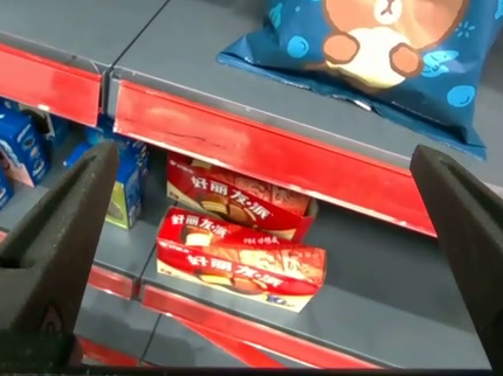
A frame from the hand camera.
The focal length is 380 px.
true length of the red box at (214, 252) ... 232 millimetres.
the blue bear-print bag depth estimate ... 249 millimetres.
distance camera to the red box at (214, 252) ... 523 millimetres.
